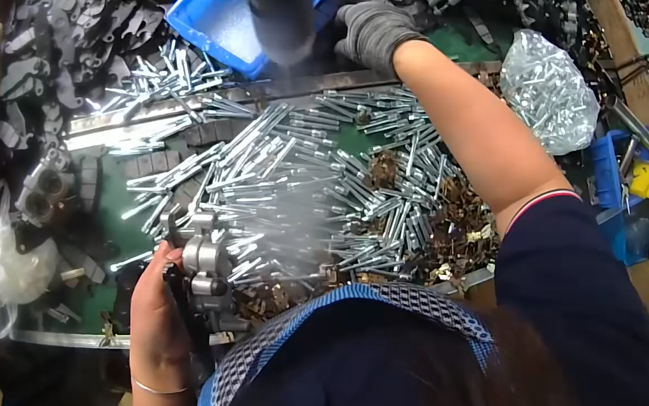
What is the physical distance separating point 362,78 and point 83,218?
0.404 m

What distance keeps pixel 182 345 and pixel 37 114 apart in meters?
0.369

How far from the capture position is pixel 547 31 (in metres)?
0.489

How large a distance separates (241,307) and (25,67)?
1.408ft

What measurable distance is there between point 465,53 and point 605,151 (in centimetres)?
31.8

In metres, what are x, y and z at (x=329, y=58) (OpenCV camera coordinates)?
(0.009, -0.180, 0.404)

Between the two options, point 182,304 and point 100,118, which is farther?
point 100,118

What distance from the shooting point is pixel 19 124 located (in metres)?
0.315

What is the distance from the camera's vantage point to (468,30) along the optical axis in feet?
1.494

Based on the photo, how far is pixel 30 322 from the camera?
12.87 inches

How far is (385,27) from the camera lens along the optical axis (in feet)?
1.039

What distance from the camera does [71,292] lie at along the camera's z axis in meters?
0.346

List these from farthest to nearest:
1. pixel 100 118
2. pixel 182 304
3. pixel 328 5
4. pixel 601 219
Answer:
pixel 601 219
pixel 328 5
pixel 100 118
pixel 182 304

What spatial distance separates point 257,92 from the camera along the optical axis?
39.3 cm

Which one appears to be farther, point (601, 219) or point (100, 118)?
point (601, 219)

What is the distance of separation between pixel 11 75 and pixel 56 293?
30.4 cm

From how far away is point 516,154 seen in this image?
268mm

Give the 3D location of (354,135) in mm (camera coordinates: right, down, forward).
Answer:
(37, -83, 415)

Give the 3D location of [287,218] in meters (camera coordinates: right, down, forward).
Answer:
(-0.043, 0.019, 0.395)

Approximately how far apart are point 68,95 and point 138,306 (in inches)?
11.86

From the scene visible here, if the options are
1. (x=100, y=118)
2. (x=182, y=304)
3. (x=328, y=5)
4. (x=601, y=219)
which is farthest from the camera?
(x=601, y=219)

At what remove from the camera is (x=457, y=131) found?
312mm
